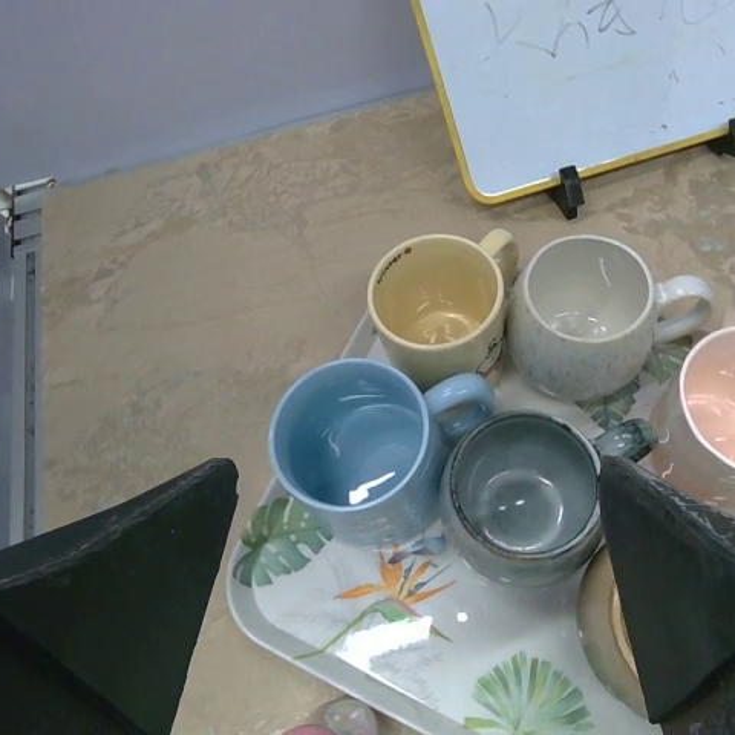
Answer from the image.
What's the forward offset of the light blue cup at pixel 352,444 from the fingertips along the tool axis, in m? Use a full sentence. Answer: Measured along the approach axis, the fingertips are short of the light blue cup at pixel 352,444 by 0.153 m.
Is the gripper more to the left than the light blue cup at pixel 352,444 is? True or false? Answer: False.
